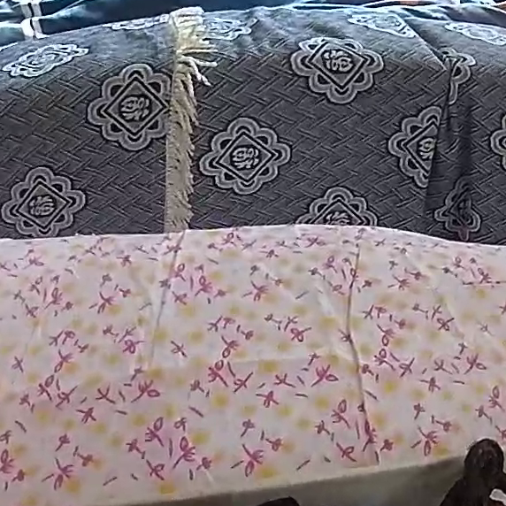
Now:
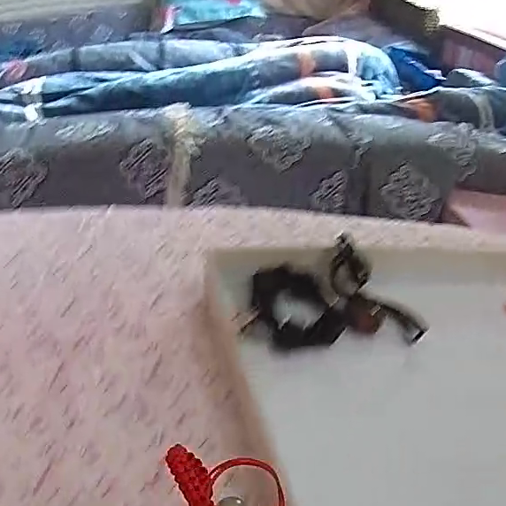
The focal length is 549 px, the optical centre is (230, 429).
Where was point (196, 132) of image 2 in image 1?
[209, 48]
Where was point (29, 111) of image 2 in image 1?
[25, 25]
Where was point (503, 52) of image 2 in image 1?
out of view
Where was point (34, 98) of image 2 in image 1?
[32, 10]
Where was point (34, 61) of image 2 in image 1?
out of view
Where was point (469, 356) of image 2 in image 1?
out of view
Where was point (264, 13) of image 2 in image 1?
out of view
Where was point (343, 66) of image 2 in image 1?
out of view
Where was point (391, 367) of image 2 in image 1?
out of view
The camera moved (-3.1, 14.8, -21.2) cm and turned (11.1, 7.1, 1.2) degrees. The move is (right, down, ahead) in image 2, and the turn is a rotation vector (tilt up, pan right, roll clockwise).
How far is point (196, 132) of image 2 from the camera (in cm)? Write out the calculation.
In image 1: (209, 48)
Lens distortion: too large to triangulate
Depth ~ 63.7 cm
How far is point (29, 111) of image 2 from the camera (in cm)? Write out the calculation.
In image 1: (25, 25)
Lens distortion: too large to triangulate
Depth ~ 106.5 cm
